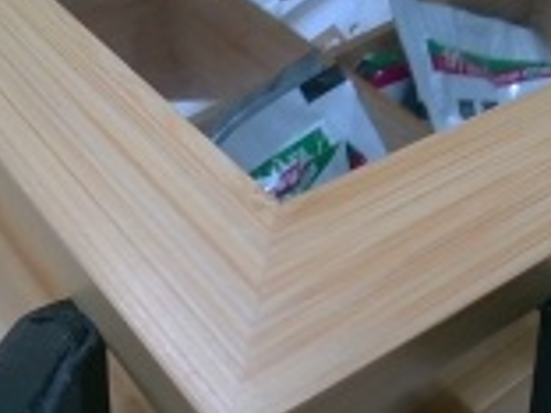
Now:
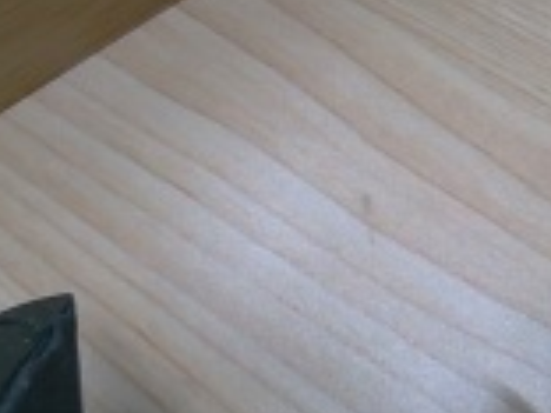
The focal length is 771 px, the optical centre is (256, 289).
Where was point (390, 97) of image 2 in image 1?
out of view
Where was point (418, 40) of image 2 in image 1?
out of view
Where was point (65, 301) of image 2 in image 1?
on the gripper
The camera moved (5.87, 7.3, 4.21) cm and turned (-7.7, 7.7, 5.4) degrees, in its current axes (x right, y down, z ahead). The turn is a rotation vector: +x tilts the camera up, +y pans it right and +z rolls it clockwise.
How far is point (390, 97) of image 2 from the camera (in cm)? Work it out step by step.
Same point in image 1: out of view, so can't triangulate
Estimated depth: about 13.8 cm
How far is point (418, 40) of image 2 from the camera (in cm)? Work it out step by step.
Same point in image 1: out of view, so can't triangulate
Estimated depth: about 14.5 cm
